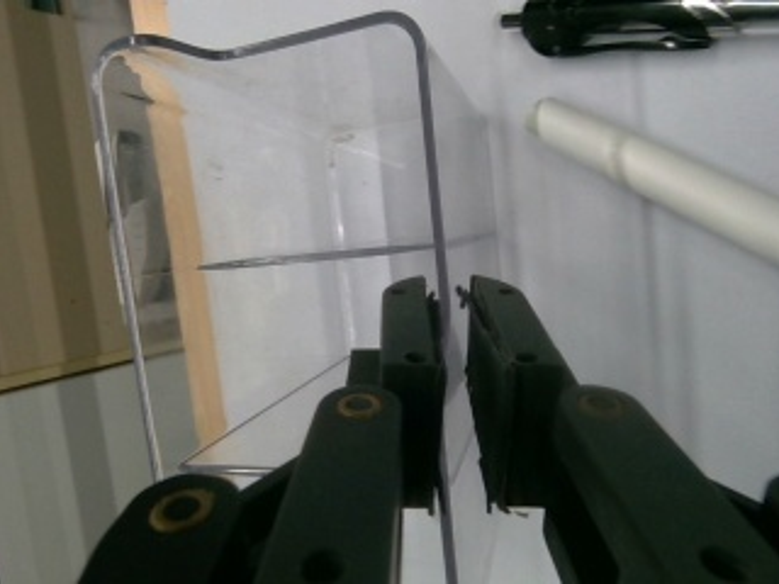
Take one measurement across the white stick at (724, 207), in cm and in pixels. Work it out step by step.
True span: about 1.3 cm
Edges: (714, 230), (738, 180)
Span in the image = sqrt((738 - 714)^2 + (230 - 180)^2) = 55 px
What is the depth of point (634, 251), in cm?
14.9
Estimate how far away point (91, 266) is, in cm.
124.1
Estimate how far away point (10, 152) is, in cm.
113.7
